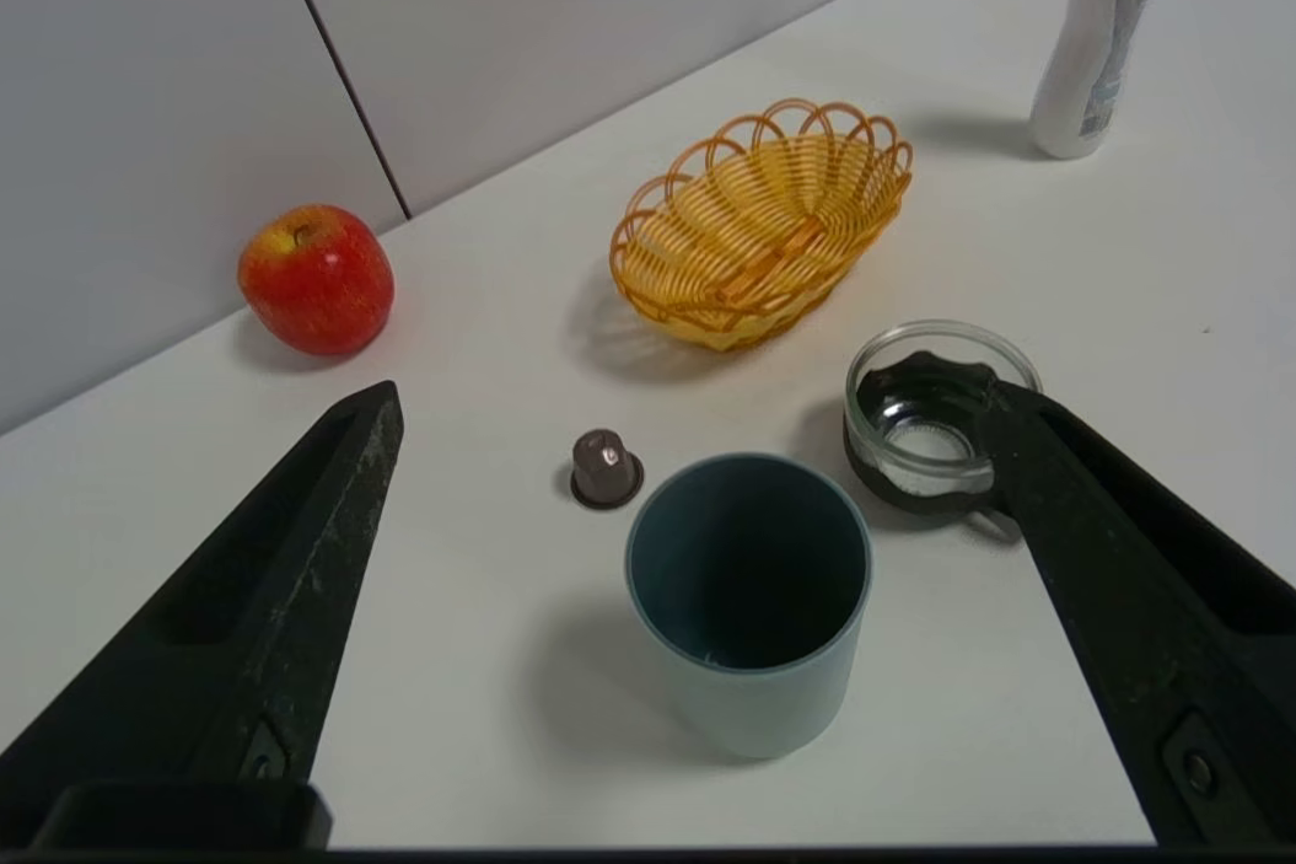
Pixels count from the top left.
Does the small dark capsule at pixel <606, 466> fit in 2 cm of space side to side?
No.
Next, the distance between the yellow woven basket at pixel <759, 220> and the small dark capsule at pixel <606, 466>. (in cm) Number only.
18.5
Say which is nearer to the lens: the small dark capsule at pixel <606, 466> or the yellow woven basket at pixel <759, 220>.
small dark capsule
